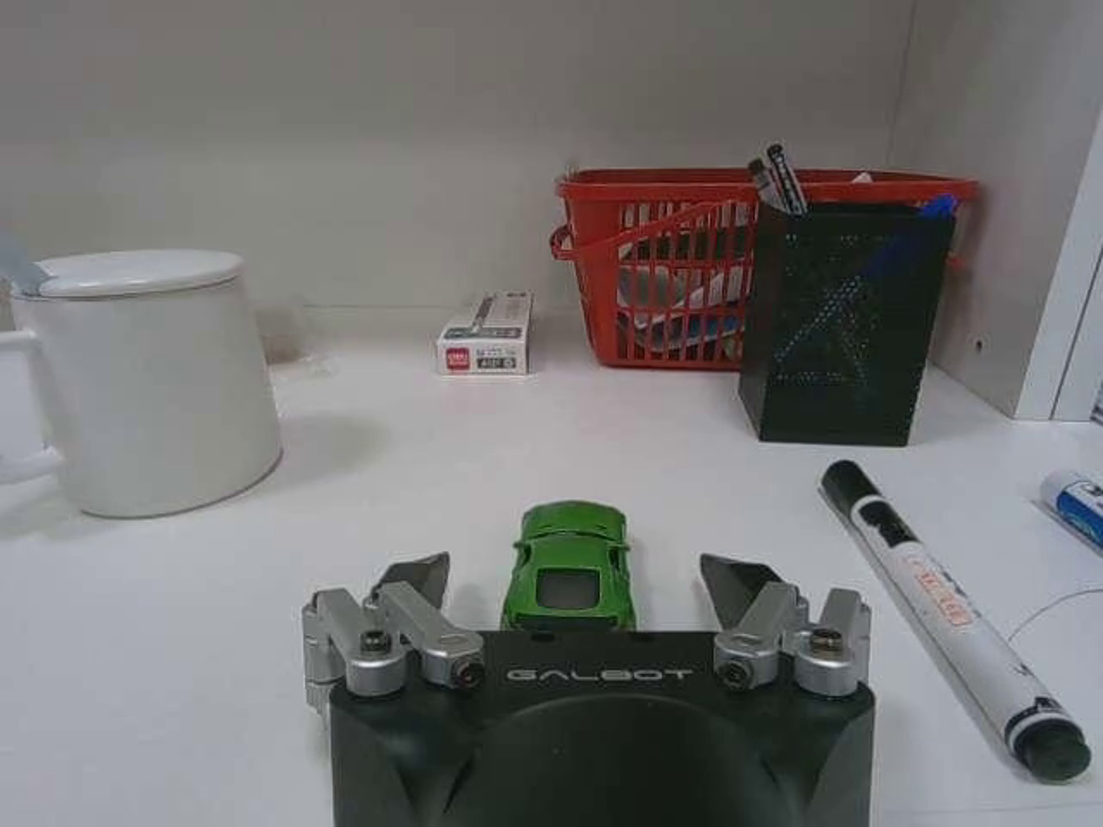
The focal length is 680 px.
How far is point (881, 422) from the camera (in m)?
0.323
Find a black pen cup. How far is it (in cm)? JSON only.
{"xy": [843, 319], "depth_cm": 30.6}
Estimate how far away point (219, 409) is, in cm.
27.6
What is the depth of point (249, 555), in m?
0.247
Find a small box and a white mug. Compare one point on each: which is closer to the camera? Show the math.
Small box: at (486, 333), depth ~ 44.2 cm
White mug: at (150, 381), depth ~ 25.5 cm
Comparison: 25.5 < 44.2
Closer to the camera: white mug
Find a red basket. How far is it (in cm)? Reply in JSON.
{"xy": [685, 257], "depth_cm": 39.5}
